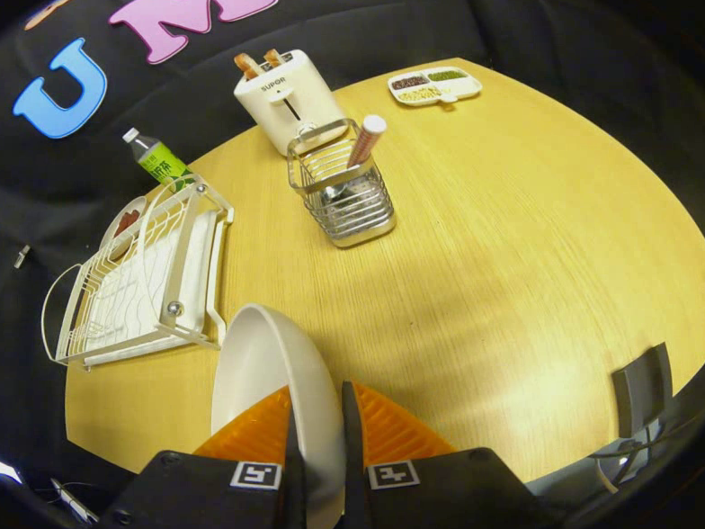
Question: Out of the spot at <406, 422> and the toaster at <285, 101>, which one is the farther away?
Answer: The toaster at <285, 101> is further away.

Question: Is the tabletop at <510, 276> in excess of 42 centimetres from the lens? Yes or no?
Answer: No.

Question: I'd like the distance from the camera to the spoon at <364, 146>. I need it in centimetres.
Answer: The camera is 17.2 centimetres from the spoon at <364, 146>.

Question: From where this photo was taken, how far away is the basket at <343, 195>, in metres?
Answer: About 0.228 metres from the camera.

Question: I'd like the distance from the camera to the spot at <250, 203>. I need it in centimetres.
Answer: Roughly 40.0 centimetres from the viewpoint.

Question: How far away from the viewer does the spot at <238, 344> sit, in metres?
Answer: Roughly 0.212 metres.

